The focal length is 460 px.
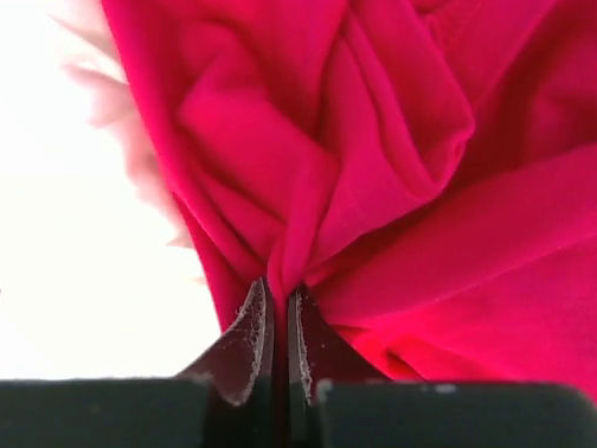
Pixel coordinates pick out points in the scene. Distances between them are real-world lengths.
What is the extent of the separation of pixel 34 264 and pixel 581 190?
0.922ft

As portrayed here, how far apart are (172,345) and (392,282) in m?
0.181

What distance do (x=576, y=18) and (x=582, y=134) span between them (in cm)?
4.3

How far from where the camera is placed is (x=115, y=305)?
0.930 ft

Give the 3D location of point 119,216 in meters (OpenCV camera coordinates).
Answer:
(-0.105, -0.004, 0.267)

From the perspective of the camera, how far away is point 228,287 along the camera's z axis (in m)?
0.169

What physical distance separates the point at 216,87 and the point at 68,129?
0.124 m

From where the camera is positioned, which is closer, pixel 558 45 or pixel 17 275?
pixel 558 45

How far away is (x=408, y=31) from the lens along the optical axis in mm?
171

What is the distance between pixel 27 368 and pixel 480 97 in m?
0.303

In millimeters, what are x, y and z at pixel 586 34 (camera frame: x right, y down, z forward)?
(107, -70, 173)

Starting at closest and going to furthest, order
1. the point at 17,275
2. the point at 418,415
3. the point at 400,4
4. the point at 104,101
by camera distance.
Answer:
the point at 418,415
the point at 400,4
the point at 104,101
the point at 17,275

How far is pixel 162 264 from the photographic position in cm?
27.8

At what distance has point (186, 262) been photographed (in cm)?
27.9

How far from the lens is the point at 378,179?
16.8cm

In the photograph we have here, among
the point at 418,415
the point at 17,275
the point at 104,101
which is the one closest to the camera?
the point at 418,415

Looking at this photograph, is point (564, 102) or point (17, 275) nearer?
point (564, 102)

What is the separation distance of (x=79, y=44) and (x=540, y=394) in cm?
26.5

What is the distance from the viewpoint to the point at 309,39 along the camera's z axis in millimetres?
171

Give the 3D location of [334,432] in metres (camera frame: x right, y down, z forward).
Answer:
(0.003, 0.015, 0.034)

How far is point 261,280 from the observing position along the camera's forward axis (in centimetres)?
14.5

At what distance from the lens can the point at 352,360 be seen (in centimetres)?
8.5

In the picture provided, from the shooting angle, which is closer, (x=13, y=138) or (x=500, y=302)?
(x=500, y=302)
